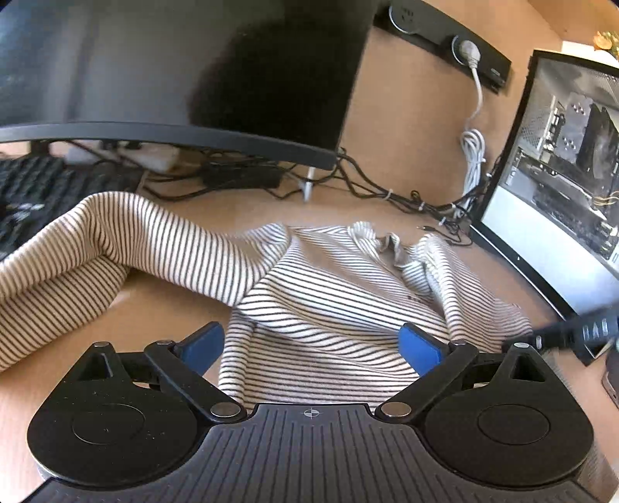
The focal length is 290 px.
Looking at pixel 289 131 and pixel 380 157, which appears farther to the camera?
pixel 380 157

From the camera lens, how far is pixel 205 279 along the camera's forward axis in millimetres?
166

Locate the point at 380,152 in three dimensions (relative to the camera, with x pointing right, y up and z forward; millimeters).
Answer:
(117, 177, 447)

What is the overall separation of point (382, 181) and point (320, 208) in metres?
0.151

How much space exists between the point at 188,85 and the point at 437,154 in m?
0.433

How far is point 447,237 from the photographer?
0.438 meters

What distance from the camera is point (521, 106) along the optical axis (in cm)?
35.0

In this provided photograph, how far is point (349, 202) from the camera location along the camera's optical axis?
427 mm

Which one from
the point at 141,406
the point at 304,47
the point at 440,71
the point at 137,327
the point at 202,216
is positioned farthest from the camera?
the point at 440,71

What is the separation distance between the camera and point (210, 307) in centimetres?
19.3

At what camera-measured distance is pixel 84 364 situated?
6.9 centimetres

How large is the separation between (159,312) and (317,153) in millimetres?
174

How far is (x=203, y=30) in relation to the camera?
171 mm

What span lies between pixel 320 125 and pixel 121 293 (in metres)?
0.203

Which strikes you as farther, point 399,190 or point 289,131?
point 399,190

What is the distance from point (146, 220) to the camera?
0.160m

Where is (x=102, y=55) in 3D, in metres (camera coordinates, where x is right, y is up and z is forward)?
(-0.184, 0.181, 0.156)
